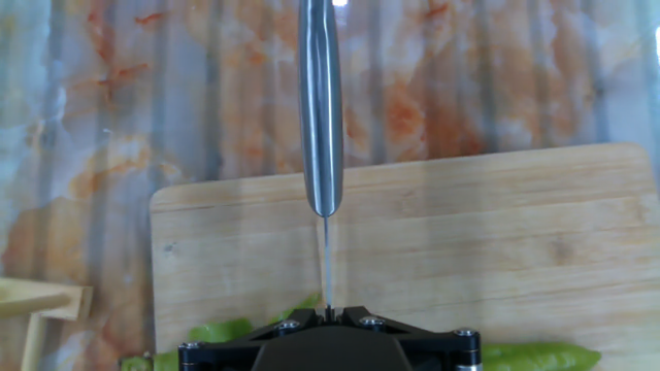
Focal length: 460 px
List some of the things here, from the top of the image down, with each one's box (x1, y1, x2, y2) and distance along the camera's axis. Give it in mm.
1. wooden cutting board: [151, 144, 660, 371]; 306 mm
2. light wooden object: [0, 278, 92, 371]; 289 mm
3. green chili pepper: [268, 293, 322, 324]; 304 mm
4. green chili pepper: [189, 318, 253, 343]; 289 mm

